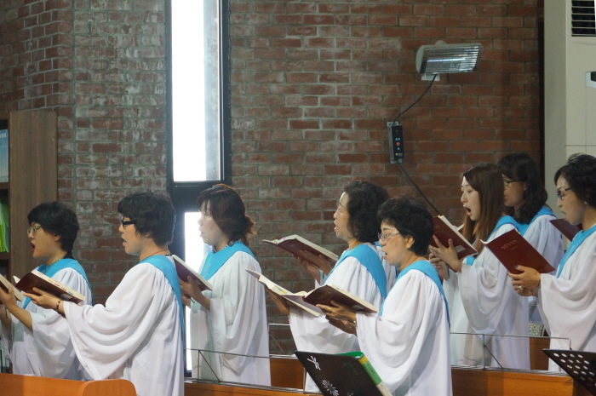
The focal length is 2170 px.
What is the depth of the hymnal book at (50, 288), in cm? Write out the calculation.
Edges: (16, 284), (84, 299)
Physical size ~ 27.1 cm
Size in the image = sqrt((84 - 16)**2 + (299 - 284)**2) = 70 px
Distance = focal length * physical size / size in the image = 2170 * 27.1 / 70 = 840.1 cm
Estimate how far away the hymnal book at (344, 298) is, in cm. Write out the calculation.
Edges: (303, 297), (377, 308)
Physical size ~ 29.1 cm
Size in the image = sqrt((377 - 303)**2 + (308 - 297)**2) = 75 px
Distance = focal length * physical size / size in the image = 2170 * 29.1 / 75 = 842.0 cm
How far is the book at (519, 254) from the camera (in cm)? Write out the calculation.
Edges: (485, 243), (555, 269)
Physical size ~ 28.9 cm
Size in the image = sqrt((555 - 485)**2 + (269 - 243)**2) = 75 px
Distance = focal length * physical size / size in the image = 2170 * 28.9 / 75 = 836.2 cm
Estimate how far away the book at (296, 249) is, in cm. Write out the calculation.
Edges: (263, 240), (338, 257)
Physical size ~ 33.4 cm
Size in the image = sqrt((338 - 263)**2 + (257 - 240)**2) = 77 px
Distance = focal length * physical size / size in the image = 2170 * 33.4 / 77 = 941.3 cm
